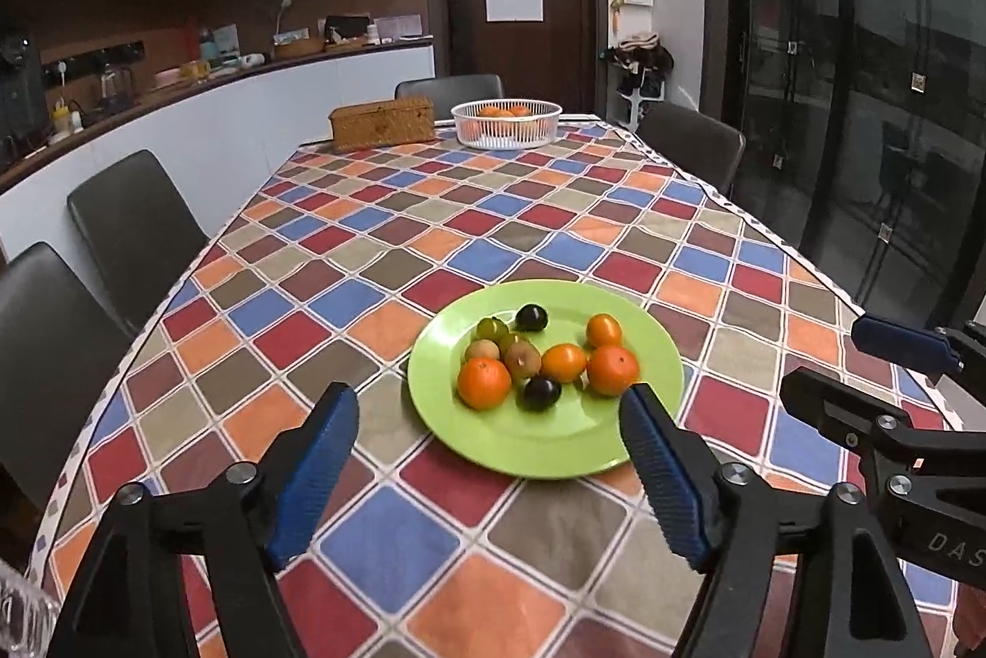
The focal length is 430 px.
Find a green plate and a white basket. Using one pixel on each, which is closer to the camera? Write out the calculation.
Green plate: at (571, 440), depth ≈ 27.6 cm
White basket: at (487, 133), depth ≈ 90.9 cm
Compare the depths: 27.6 < 90.9
Closer to the camera: green plate
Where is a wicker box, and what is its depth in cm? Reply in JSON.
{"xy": [403, 120], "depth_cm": 96.4}
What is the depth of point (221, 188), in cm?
140.3
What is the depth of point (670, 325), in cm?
38.8
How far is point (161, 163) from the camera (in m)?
1.00
